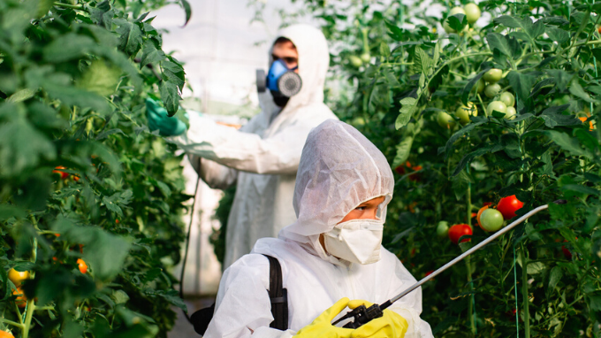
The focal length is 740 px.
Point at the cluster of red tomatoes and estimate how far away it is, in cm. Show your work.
Position in the image: (483, 219)
Endpoints: (440, 235), (522, 203)
Apparent size = √((522 - 440)² + (235 - 203)²) = 88 px
Physical size ≈ 18.5 cm
Depth = focal length · physical size / apparent size = 740 · 18.5 / 88 = 155.6 cm
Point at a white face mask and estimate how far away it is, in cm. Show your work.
Position in the image: (355, 241)
Endpoints: (325, 243), (382, 238)
Apparent size = √((382 - 325)² + (243 - 238)²) = 57 px
Physical size ≈ 11.9 cm
Depth = focal length · physical size / apparent size = 740 · 11.9 / 57 = 154.5 cm
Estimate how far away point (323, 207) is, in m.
1.535
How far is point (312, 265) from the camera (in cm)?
161.1
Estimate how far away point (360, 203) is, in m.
1.553
